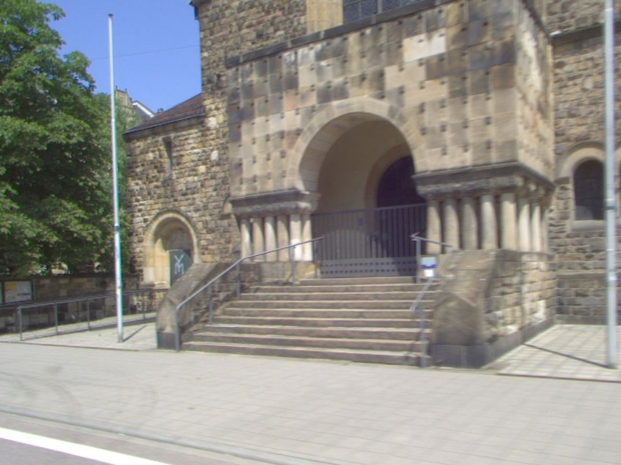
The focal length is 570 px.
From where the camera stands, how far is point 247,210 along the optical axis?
14607 millimetres

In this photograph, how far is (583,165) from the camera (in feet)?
45.3

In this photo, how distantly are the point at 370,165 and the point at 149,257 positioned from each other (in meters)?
10.2

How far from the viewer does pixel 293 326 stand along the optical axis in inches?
459

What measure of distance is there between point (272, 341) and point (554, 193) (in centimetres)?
786

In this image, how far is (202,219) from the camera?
67.3 ft

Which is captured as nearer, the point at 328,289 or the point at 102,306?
the point at 328,289

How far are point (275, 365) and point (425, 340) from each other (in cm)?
264

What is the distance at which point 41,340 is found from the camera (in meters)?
15.4

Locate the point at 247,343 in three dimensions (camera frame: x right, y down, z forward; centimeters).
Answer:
(-128, 219, 1151)

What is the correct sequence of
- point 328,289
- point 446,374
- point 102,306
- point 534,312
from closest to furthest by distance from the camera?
point 446,374 < point 534,312 < point 328,289 < point 102,306

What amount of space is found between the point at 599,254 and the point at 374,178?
614cm

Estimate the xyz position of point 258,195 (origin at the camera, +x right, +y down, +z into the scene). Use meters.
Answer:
(-1.28, -0.87, 14.40)

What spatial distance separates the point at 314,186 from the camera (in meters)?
14.4

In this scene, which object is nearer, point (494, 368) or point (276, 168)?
point (494, 368)

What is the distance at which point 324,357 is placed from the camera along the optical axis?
10.1 meters

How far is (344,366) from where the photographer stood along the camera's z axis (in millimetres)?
9553

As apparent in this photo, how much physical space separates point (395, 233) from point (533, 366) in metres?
5.22

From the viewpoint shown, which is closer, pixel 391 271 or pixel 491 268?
pixel 491 268

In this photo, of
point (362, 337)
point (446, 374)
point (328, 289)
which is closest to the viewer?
point (446, 374)

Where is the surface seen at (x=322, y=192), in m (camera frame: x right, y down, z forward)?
(0.38, -1.12, 16.77)

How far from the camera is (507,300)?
9.76m

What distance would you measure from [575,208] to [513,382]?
7.78 meters
